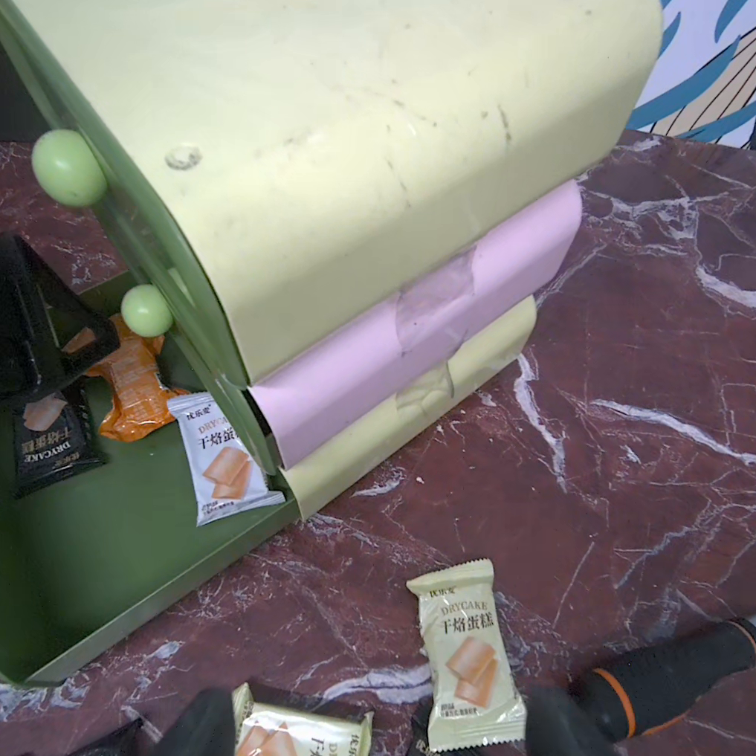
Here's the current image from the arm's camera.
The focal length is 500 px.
How far ahead of your fingertips is the cream packet at <481, 714>, counting only the way the gripper faces?
=> 11.2 cm
For pointing straight at the cream packet at <481, 714>, is the needed shift up or down in the camera frame?
=> down
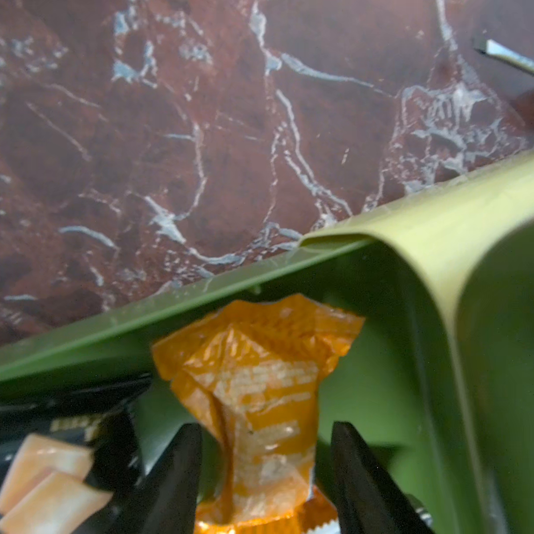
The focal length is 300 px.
How far ahead of your fingertips is the orange packet at <246, 364>, counting only the way the gripper faces?
=> 0.5 cm
For pointing straight at the orange packet at <246, 364>, is the needed shift up or down in the camera frame?
=> up
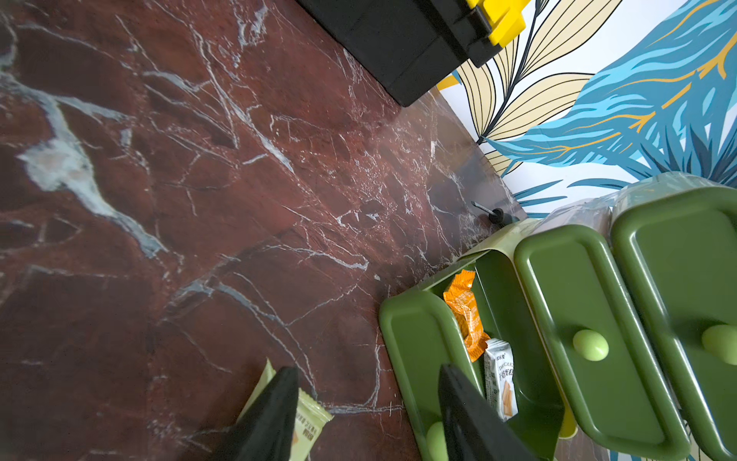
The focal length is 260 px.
How far ahead of your fingertips is the pale green packet at <313, 417>, counting only the way the gripper faces?
=> 2.5 cm
For pointing straight at the pale green packet at <313, 417>, is the needed shift up or down in the camera frame?
=> down
